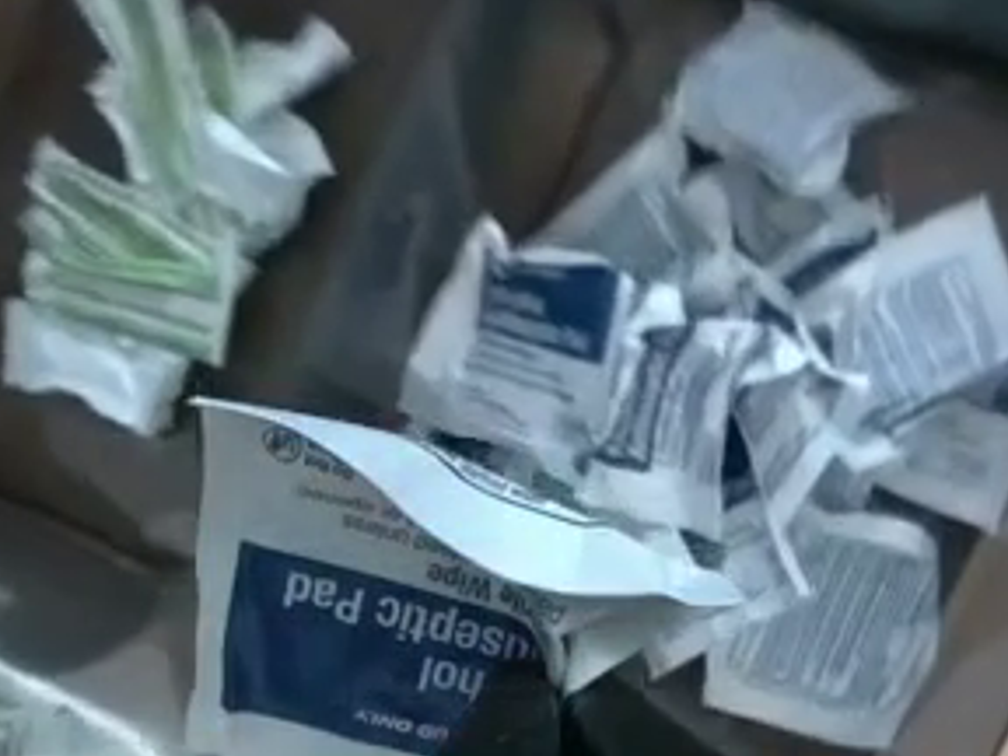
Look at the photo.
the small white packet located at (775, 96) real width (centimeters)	3.9
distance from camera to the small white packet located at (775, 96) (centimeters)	24.2
